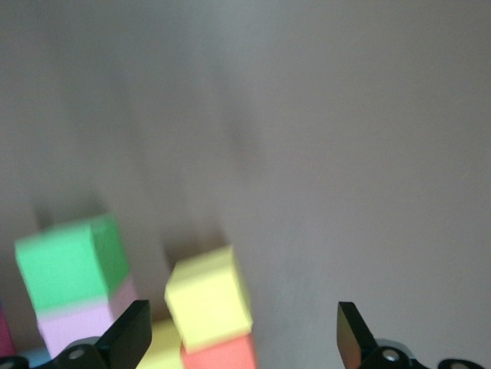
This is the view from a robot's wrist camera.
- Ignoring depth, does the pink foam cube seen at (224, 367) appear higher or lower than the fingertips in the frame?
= lower
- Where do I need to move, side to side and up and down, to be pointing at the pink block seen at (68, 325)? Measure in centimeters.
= left by 15.5, then down by 5.2
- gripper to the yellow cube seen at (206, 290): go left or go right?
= left
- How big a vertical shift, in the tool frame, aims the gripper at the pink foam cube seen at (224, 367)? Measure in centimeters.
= down by 9.9
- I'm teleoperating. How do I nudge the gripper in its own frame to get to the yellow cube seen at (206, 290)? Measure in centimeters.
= left by 3.8, then down by 2.2, then forward by 9.7
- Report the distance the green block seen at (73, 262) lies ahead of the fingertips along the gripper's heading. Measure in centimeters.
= 9.5
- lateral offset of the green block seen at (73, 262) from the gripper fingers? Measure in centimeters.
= left by 14.7
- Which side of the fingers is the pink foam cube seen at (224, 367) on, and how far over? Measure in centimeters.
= left by 2.6
